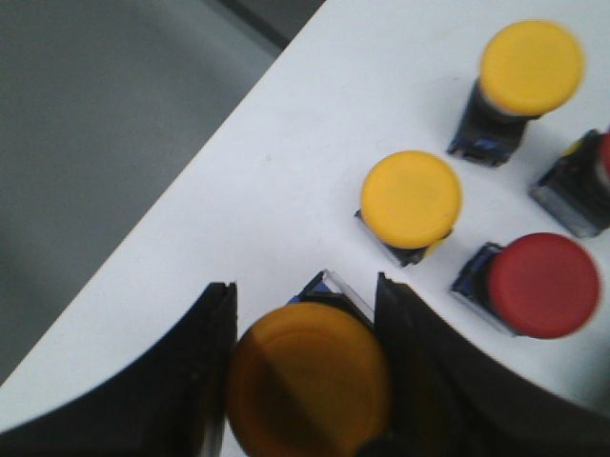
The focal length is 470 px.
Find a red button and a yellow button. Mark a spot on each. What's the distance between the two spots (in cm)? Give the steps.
Red button: pixel (543, 285), depth ≈ 16.6 cm
Yellow button: pixel (412, 194), depth ≈ 17.7 cm
Offset across the image ≈ 5.4 cm
Depth offset = 17.7 − 16.6 = 1.1 cm
Total distance = √(offset across the image² + depth offset²) = √(5.4² + 1.1²) = 5.5 cm
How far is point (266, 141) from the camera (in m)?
0.27
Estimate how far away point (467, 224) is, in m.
0.25
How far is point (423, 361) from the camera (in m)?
0.09
